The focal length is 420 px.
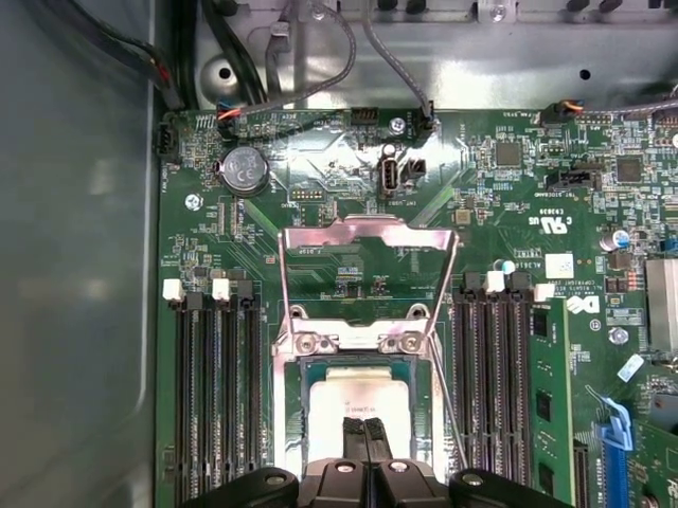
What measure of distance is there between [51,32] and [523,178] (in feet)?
0.622

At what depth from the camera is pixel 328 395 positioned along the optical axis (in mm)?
179

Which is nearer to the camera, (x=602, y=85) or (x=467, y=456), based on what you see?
(x=467, y=456)

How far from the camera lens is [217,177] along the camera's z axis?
0.191m

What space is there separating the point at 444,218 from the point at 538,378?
0.264 ft

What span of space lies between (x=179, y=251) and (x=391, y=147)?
0.349 ft

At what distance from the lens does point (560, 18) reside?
0.216 meters

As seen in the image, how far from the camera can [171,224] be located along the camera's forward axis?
19.2 centimetres

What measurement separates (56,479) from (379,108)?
0.619ft

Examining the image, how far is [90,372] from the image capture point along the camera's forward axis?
142 millimetres

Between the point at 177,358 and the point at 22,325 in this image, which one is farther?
the point at 177,358

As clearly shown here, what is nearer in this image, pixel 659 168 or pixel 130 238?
pixel 130 238

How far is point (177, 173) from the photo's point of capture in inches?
7.61

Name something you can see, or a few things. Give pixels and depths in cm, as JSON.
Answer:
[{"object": "cpu cover", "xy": [366, 232], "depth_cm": 13.9}]

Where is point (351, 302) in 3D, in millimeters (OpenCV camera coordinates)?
(5, 20, 191)

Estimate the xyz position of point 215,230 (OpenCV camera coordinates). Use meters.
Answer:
(-0.057, -0.013, 0.192)

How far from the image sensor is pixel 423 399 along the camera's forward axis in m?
0.186

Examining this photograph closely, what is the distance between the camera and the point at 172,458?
0.602ft
